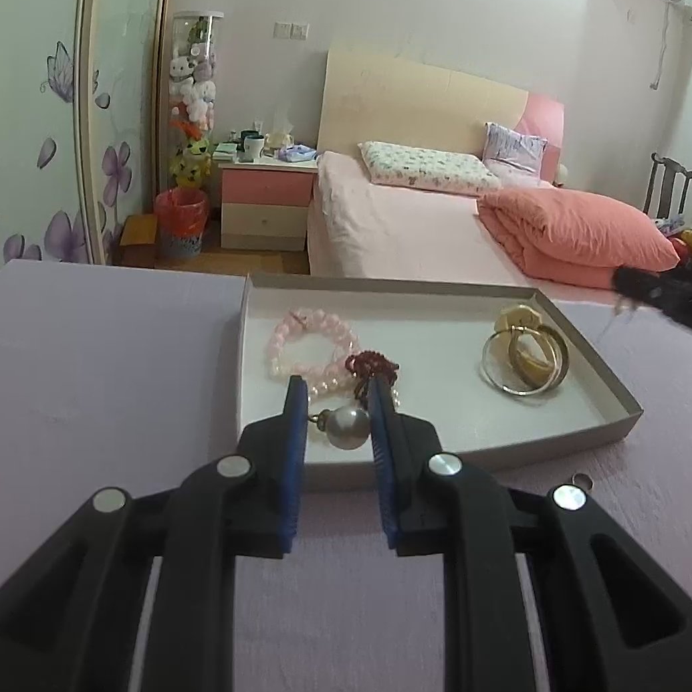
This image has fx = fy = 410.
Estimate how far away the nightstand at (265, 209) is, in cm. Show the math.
Physical size ≈ 45.9 cm
Endpoints: (264, 249), (267, 156)
Size in the image = √((267 − 264)² + (249 − 156)²) = 93 px
Depth = focal length × physical size / size in the image = 410 × 45.9 / 93 = 202.4 cm
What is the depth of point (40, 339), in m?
0.297
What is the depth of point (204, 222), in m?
1.860
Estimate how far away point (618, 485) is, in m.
0.244
